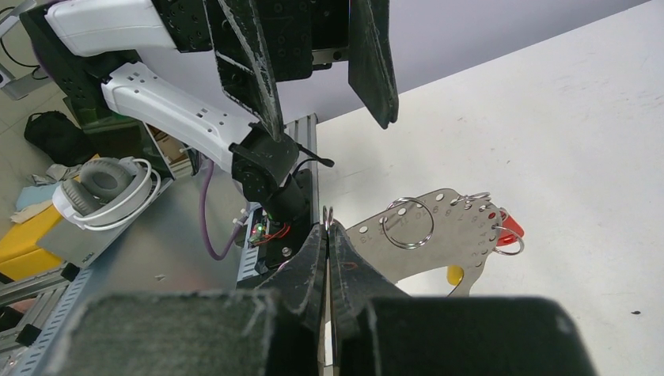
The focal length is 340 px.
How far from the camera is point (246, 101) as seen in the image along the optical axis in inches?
7.79

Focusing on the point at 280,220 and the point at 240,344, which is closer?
the point at 240,344

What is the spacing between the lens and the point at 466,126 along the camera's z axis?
0.540 m

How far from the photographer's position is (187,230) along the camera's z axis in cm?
61.5

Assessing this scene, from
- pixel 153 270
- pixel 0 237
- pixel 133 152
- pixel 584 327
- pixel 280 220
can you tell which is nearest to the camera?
pixel 584 327

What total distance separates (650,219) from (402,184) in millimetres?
268

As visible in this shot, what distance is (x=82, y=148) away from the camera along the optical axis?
2.444 m

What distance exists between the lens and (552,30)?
0.705 m

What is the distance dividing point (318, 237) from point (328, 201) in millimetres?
407

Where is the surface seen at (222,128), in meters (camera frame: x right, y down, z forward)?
(-0.141, -0.077, 0.441)

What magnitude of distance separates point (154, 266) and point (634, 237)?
643 millimetres

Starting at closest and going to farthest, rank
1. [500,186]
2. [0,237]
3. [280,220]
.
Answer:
[500,186], [280,220], [0,237]

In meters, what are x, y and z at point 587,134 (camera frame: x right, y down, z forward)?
(0.331, -0.070, 0.438)

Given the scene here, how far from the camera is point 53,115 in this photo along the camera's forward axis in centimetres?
239.6

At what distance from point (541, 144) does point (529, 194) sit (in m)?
0.096

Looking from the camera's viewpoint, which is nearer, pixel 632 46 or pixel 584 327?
pixel 584 327

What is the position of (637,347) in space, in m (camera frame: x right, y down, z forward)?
(0.235, 0.123, 0.260)

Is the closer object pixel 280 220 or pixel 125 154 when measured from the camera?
pixel 280 220

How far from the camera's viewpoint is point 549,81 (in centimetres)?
54.6

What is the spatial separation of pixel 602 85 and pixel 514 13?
0.274 metres

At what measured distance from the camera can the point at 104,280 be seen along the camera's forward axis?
59.4 cm

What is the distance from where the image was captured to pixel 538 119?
492 mm

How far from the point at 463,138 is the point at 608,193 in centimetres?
20.3
